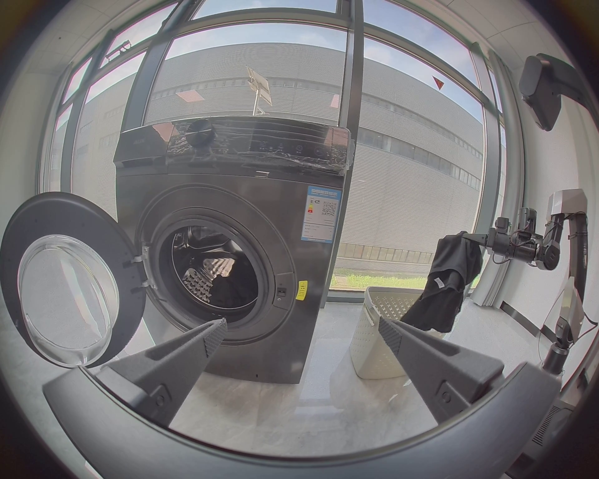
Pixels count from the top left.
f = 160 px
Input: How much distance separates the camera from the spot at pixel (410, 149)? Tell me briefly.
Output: The distance between the lens and the spot at pixel (410, 149) is 82.3 cm.
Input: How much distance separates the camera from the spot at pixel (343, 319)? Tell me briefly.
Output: The distance between the lens and the spot at pixel (343, 319) is 93.4 cm.
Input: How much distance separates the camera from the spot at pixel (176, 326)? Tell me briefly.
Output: The distance between the lens and the spot at pixel (176, 326) is 39.8 cm.
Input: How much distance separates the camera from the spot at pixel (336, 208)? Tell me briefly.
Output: The distance between the lens and the spot at pixel (336, 208) is 31.9 cm.
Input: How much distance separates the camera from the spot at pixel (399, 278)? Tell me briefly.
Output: The distance between the lens and the spot at pixel (399, 278) is 112.4 cm.
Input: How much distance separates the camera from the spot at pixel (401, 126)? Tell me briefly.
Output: The distance between the lens and the spot at pixel (401, 126) is 76.6 cm.
